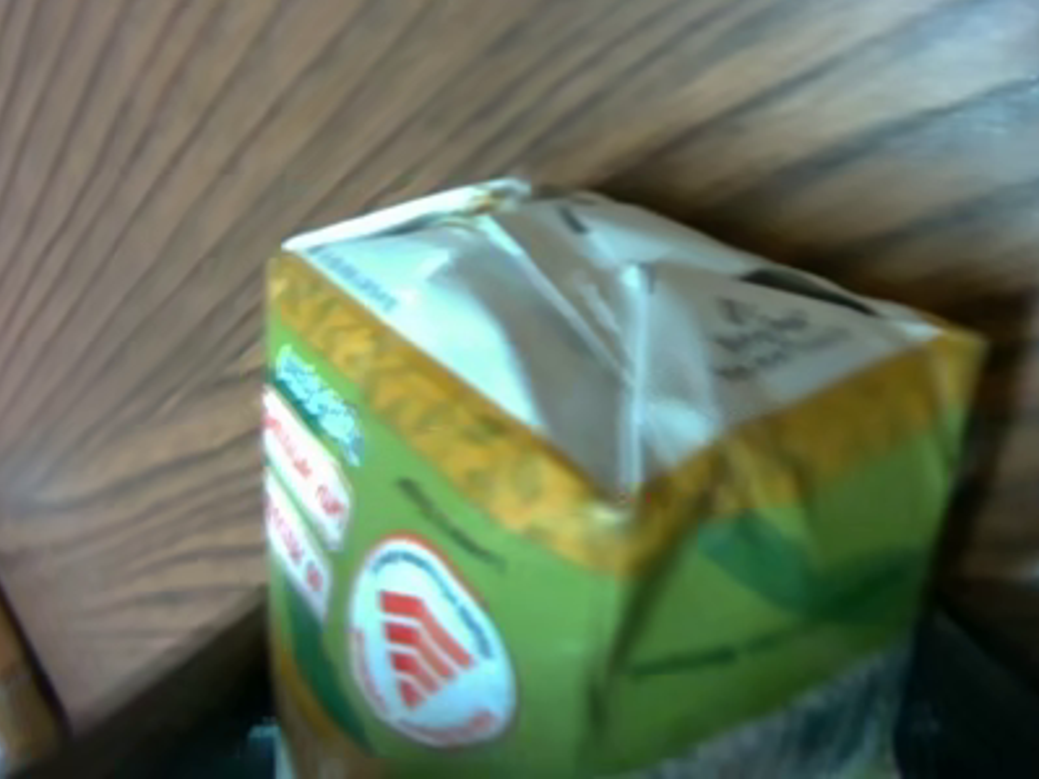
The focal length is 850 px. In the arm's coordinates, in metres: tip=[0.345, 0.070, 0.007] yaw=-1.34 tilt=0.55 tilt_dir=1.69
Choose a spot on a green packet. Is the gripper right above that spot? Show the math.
Green packet: at (610, 436)
Spot straight below the gripper: (694, 516)
Gap right in the image ≈ 0.013 m, after correcting for the viewing angle (in raw pixels, the point is left of the landing spot)
Gap up in the image ≈ 0.036 m
Image right, in the arm's axes = (cos(yaw), sin(yaw)) = (cos(-1.34), sin(-1.34)) = (0.229, -0.973)
Image up, in the arm's axes = (-sin(yaw), cos(yaw)) = (0.973, 0.229)
Move = gap right * image right + gap up * image up = 0.013 * (0.229, -0.973) + 0.036 * (0.973, 0.229) = (0.038, -0.004) m
New position = tip + move = (0.345, 0.070) + (0.038, -0.004) = (0.383, 0.066) m
Length of the move = sqrt(0.038^2 + (-0.004)^2) = 0.038 m
Lined up (within 0.02 m)? 0.038 >= 0.02, so no
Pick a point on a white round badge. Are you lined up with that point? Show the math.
White round badge: at (433, 670)
Spot straight below the gripper: (694, 516)
Gap right in the image ≈ 0.003 m
Gap up in the image ≈ 0.019 m, after correcting for the viewing angle (in raw pixels, the point is below the landing spot)
Image right, in the arm's axes = (cos(yaw), sin(yaw)) = (cos(-1.34), sin(-1.34)) = (0.229, -0.973)
Image up, in the arm's axes = (-sin(yaw), cos(yaw)) = (0.973, 0.229)
Move = gap right * image right + gap up * image up = 0.003 * (0.229, -0.973) + 0.019 * (0.973, 0.229) = (0.019, 0.001) m
New position = tip + move = (0.345, 0.070) + (0.019, 0.001) = (0.364, 0.071) m
Length of the move = sqrt(0.019^2 + 0.001^2) = 0.019 m
Lined up (within 0.02 m)? 0.019 < 0.02, so yes
